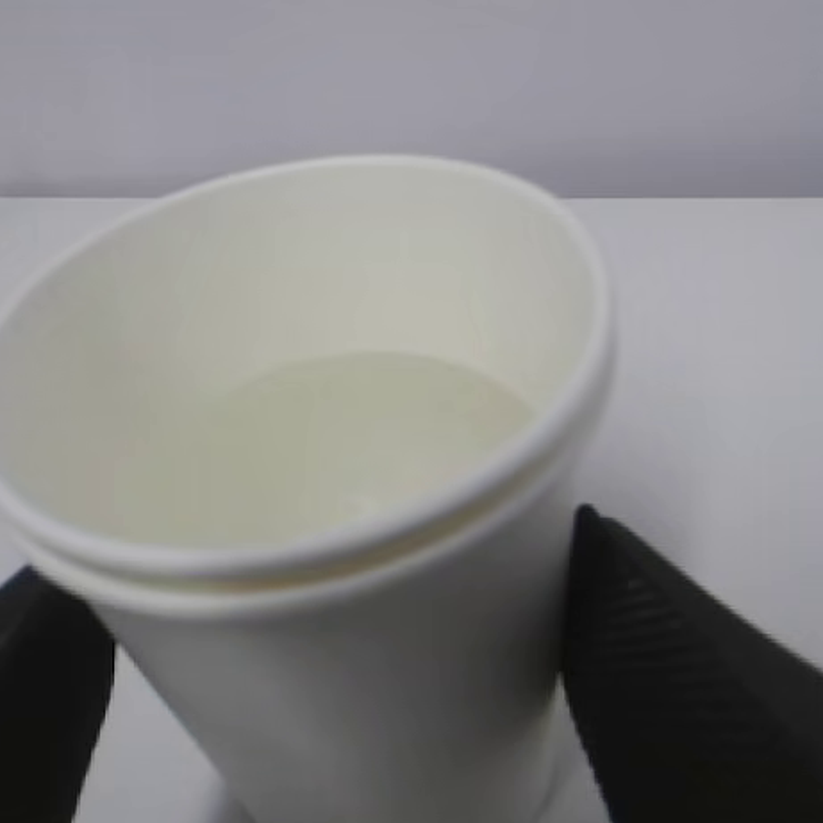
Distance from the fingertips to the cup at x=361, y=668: three centimetres.
